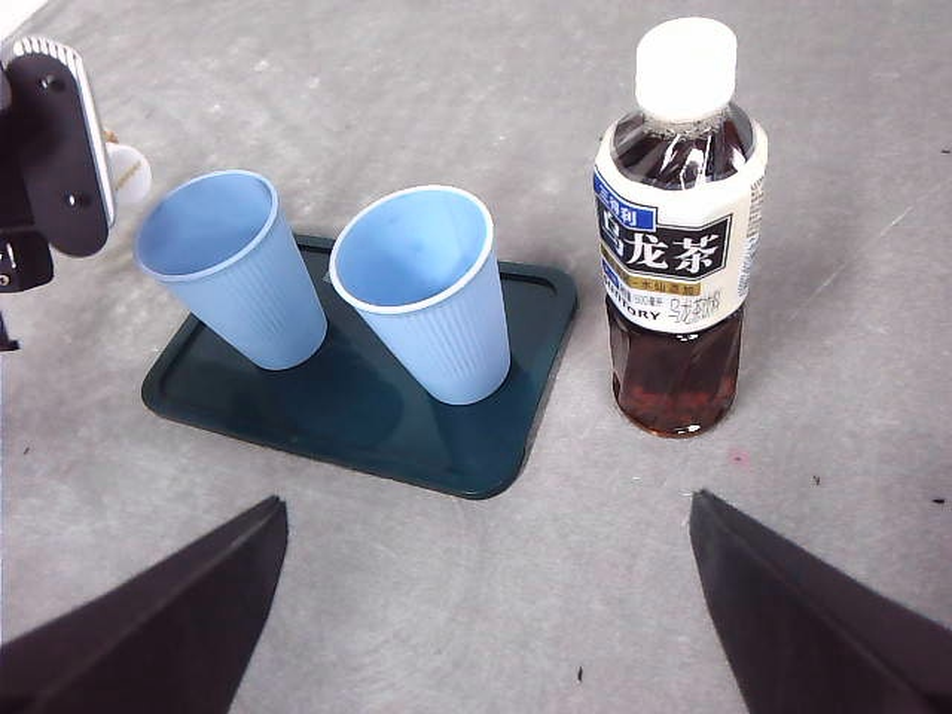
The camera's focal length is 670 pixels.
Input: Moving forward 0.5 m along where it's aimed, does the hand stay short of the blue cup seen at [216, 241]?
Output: no
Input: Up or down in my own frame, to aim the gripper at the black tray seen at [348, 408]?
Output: down
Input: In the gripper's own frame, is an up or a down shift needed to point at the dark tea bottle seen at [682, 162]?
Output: up
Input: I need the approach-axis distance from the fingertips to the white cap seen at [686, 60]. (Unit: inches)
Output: 4.8 in
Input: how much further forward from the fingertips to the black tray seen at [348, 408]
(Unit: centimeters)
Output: 26.7 cm
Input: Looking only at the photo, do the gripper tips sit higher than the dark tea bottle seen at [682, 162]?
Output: no
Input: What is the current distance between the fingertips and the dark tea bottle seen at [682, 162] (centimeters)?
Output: 15.0 cm
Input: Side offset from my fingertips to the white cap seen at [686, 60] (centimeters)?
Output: right 6.0 cm
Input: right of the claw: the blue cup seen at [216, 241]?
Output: no
